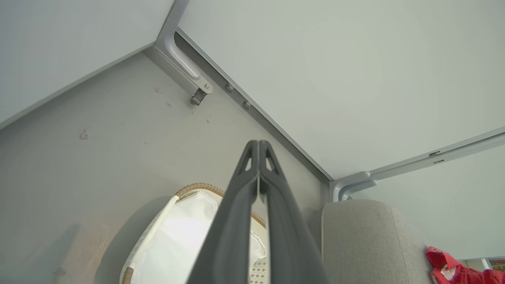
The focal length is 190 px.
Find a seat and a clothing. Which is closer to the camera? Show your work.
Seat: at (366, 240), depth ≈ 51.6 cm
Clothing: at (458, 272), depth ≈ 43.6 cm
Depths: 43.6 < 51.6
Closer to the camera: clothing
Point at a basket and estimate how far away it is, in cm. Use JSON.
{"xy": [197, 187], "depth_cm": 36.3}
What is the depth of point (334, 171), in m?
0.882
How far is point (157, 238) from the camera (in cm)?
36.3
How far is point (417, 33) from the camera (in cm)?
46.6
